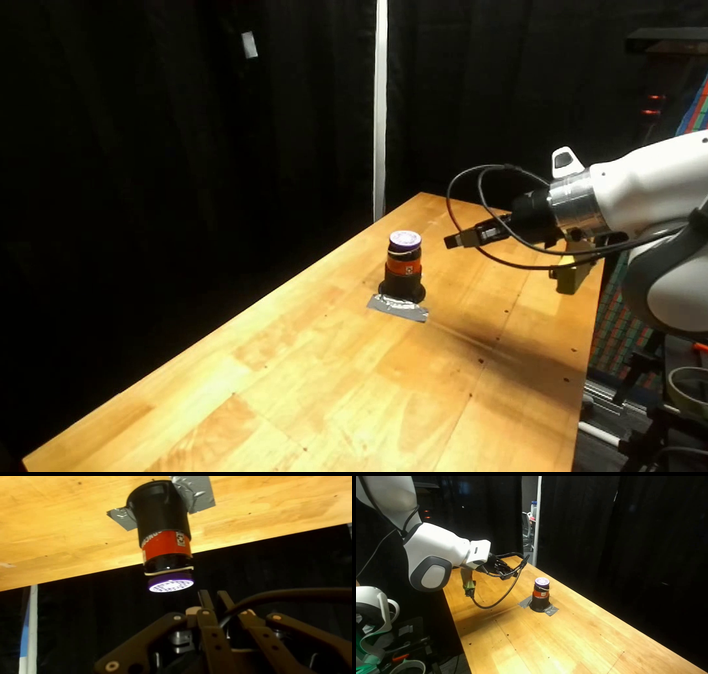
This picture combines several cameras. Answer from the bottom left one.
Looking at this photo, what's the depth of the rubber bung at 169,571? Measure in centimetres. Approximately 26.2cm
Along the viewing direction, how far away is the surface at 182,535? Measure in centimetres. Approximately 27.6cm
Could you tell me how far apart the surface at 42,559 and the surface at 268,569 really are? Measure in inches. Approximately 26.1in
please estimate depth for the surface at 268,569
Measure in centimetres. Approximately 69.9cm
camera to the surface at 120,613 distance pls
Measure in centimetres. Approximately 74.6cm
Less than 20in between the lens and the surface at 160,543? Yes
